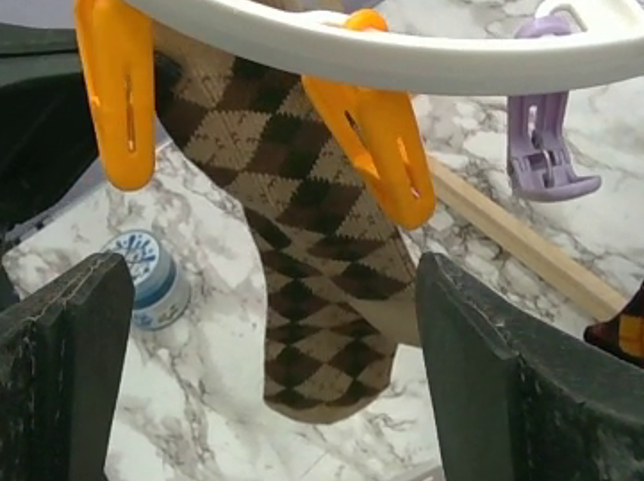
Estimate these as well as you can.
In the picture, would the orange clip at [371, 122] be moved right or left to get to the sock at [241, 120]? Left
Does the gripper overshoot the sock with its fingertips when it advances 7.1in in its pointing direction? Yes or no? Yes
